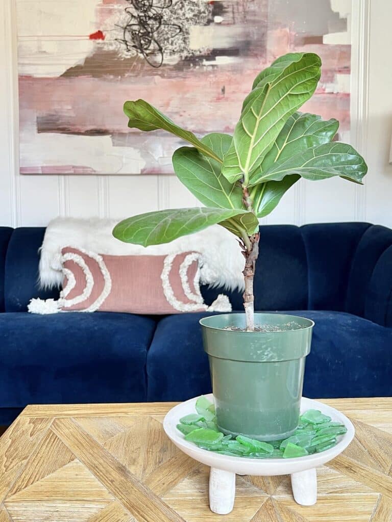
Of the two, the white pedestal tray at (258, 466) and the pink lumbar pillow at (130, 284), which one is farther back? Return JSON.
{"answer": "pink lumbar pillow"}
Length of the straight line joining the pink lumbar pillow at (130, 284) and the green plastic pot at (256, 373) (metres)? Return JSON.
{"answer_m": 1.14}
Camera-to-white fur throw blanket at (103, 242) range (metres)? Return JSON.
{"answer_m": 2.30}
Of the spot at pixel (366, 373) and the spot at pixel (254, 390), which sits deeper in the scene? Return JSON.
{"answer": "spot at pixel (366, 373)"}
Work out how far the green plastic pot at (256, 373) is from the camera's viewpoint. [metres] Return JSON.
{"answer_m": 1.12}
